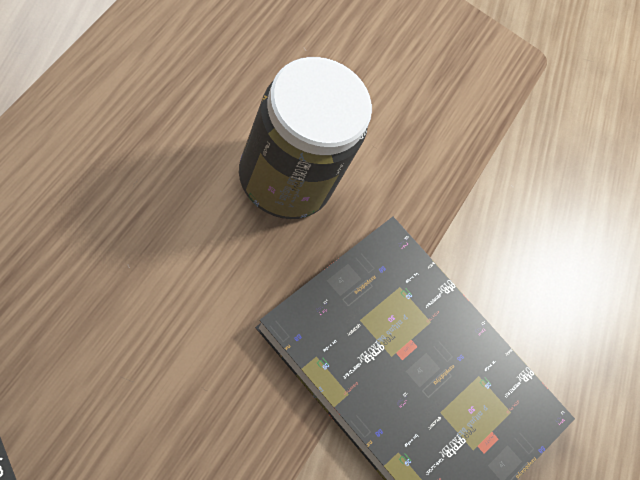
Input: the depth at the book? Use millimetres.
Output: 657mm.
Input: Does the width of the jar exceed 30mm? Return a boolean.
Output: True
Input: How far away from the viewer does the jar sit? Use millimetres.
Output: 595mm.
